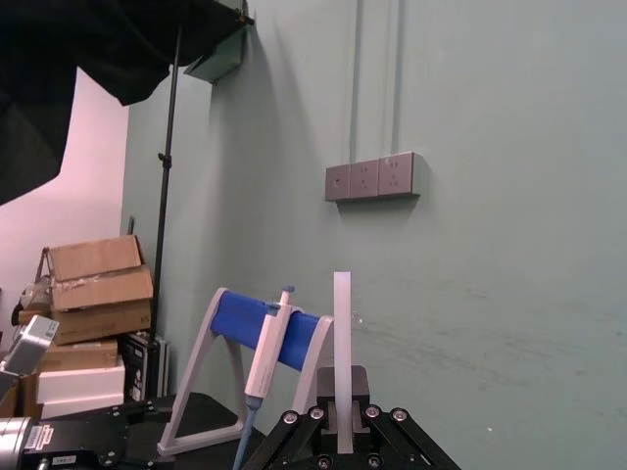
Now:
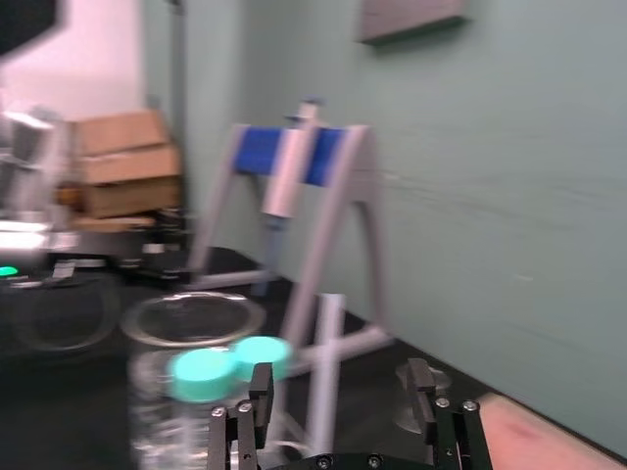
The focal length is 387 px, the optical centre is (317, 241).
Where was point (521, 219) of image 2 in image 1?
[479, 372]
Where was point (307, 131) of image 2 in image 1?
[280, 317]
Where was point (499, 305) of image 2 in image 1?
[468, 456]
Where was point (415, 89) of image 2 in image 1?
[376, 245]
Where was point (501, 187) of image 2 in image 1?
[457, 340]
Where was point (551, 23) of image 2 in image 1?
[482, 206]
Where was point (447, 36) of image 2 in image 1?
[400, 205]
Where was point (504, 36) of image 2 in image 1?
[446, 211]
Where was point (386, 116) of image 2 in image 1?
[352, 265]
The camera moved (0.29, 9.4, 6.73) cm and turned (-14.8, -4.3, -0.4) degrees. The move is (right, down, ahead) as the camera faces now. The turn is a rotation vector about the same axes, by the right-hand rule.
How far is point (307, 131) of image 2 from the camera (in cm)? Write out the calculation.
Same point in image 1: (280, 317)
Lens distortion: small
Without the rotation = (280, 317) rotated by (14.8, 4.3, 0.4) degrees = (310, 216)
Disparity in y = 216 - 131 = 85 px
Pixels from centre = 216 - 241 = -25 px
Depth = (focal length * move down - pixels from centre * move ahead) / disparity = (387 * 9.4 - (-25) * 6.73) / 85 = (3637.8 - (-168.25)) / 85 = 3806.05 / 85 = 44.8 cm
